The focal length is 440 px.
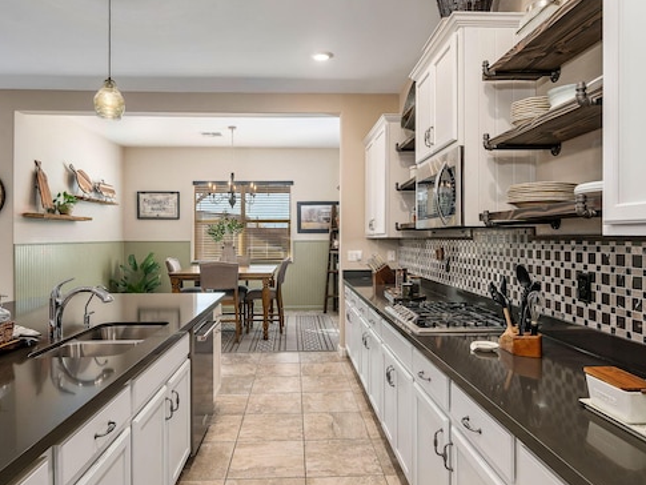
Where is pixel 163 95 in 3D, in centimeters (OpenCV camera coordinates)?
(-165, -152, 448)

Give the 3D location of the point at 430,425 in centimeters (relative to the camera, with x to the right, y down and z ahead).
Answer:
(41, 70, 169)

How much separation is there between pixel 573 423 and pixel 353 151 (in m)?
3.83

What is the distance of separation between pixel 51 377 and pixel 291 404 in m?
2.33

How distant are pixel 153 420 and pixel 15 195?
388 centimetres

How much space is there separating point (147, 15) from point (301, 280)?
16.8 ft

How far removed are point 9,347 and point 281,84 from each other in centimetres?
350

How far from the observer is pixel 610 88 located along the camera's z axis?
3.43ft

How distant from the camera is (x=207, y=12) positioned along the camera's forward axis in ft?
9.82

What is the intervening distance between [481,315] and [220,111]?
3.39 metres

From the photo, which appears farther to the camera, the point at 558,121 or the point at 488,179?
the point at 488,179

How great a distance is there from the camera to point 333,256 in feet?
24.3

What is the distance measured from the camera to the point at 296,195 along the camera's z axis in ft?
25.0

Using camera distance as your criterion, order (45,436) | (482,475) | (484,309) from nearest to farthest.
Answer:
(45,436) → (482,475) → (484,309)

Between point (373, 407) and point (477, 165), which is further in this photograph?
point (373, 407)

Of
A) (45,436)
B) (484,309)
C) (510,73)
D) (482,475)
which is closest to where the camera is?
(45,436)

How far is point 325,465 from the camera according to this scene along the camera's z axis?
2487 mm

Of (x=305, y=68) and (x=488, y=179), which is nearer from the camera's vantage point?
(x=488, y=179)

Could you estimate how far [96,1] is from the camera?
2.84 meters

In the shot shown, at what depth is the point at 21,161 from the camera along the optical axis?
457 cm

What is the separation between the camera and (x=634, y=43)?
96 cm

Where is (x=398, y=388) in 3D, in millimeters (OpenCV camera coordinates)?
(384, 738, 2223)

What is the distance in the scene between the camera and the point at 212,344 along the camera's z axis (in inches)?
118
